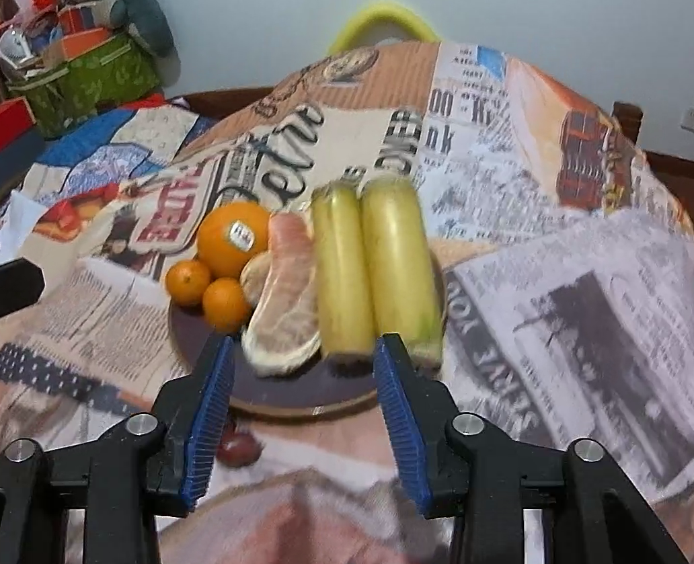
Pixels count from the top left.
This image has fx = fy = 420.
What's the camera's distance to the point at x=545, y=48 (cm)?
116.1 centimeters
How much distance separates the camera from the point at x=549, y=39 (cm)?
113.3 centimeters
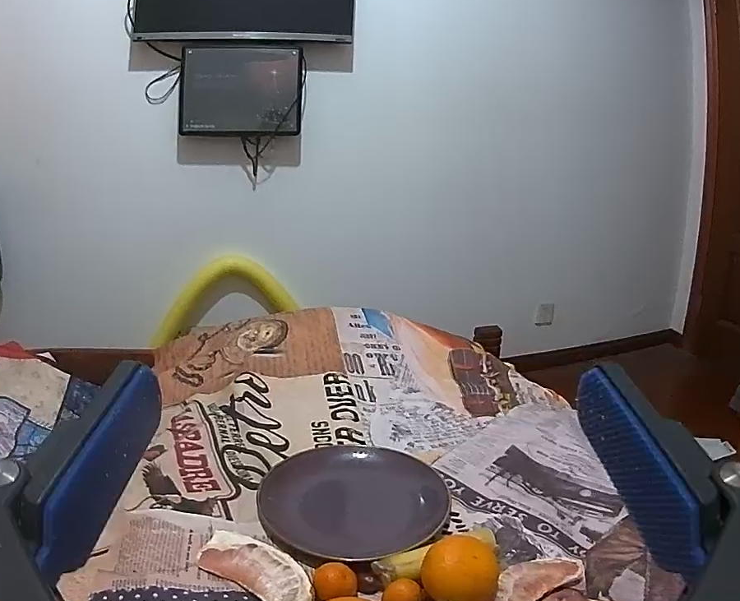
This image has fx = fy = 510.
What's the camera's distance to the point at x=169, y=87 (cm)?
146.0 centimeters
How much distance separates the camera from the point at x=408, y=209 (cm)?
178.5 centimeters
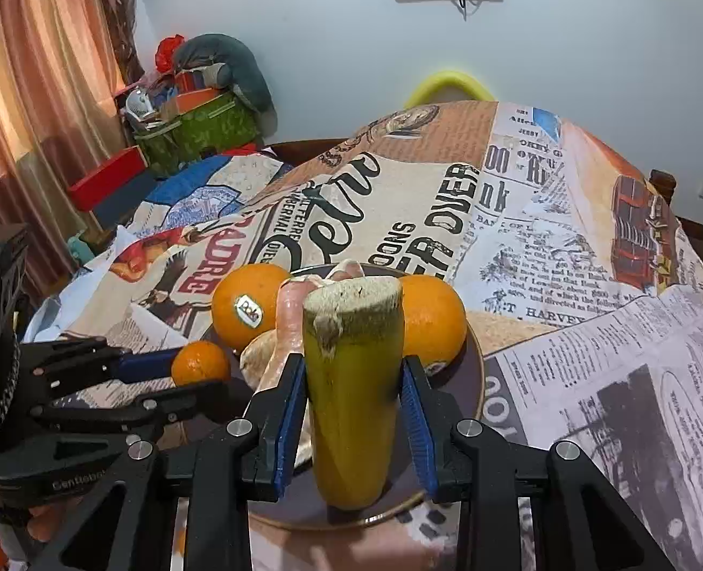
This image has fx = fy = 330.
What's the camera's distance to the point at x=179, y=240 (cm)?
36.7 centimeters
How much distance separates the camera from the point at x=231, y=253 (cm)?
32.9 centimeters
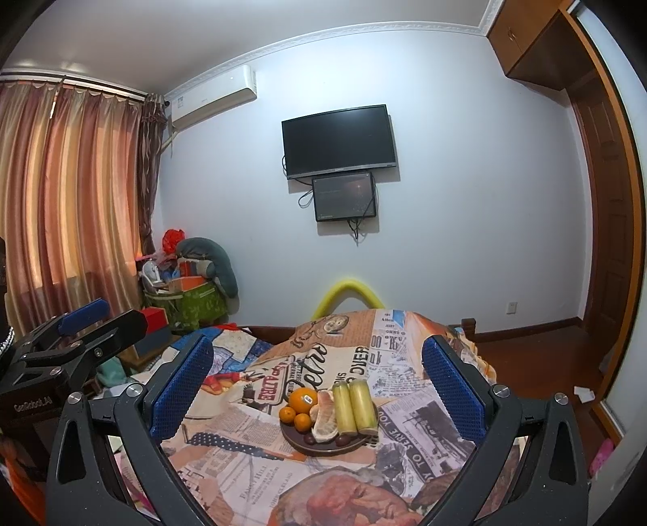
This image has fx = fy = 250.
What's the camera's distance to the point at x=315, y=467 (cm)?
31.8 centimeters
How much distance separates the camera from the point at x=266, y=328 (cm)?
123.6 centimeters
